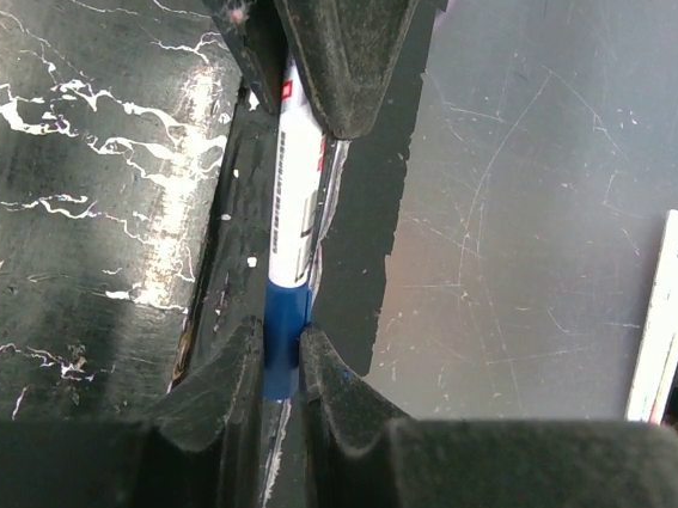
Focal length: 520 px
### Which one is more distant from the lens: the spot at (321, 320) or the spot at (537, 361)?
spot at (537, 361)

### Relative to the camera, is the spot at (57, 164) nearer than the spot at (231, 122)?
Yep.

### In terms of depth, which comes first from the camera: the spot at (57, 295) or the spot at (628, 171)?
spot at (57, 295)

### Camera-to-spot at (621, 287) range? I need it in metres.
0.484

